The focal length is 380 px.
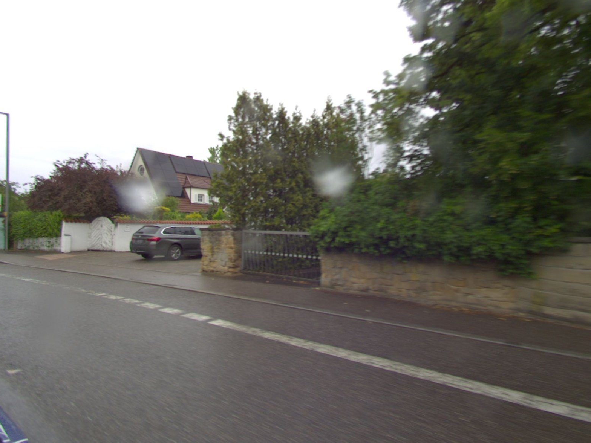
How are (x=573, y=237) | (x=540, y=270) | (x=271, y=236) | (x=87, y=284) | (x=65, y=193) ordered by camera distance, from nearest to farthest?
1. (x=573, y=237)
2. (x=540, y=270)
3. (x=87, y=284)
4. (x=271, y=236)
5. (x=65, y=193)

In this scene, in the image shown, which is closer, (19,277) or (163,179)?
(19,277)

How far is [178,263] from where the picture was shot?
1400cm

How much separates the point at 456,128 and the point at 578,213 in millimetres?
2060

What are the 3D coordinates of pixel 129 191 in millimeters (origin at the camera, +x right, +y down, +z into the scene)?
(-8922, -1591, 20020)

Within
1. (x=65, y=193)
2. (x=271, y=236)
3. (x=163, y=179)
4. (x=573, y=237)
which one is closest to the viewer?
(x=573, y=237)

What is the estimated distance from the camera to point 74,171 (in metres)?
21.1

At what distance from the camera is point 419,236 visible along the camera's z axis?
252 inches

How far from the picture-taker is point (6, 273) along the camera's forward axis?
40.9 feet

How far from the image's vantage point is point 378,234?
6.85 metres

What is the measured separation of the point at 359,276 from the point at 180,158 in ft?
132

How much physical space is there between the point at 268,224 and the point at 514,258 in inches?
271

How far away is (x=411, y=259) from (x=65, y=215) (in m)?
18.7

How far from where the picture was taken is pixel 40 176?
69.2 ft

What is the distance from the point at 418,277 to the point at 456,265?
0.71 meters

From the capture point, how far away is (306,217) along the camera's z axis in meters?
12.5

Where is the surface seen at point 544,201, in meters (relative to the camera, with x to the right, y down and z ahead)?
(3.49, -0.28, 5.35)

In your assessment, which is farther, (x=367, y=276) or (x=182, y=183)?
(x=182, y=183)

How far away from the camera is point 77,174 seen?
19542 mm

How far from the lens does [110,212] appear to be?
20918 mm

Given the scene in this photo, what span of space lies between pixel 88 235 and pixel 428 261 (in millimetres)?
18735

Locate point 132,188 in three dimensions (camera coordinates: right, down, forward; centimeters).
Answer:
(-885, -172, 2024)

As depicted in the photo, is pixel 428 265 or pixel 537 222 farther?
pixel 428 265
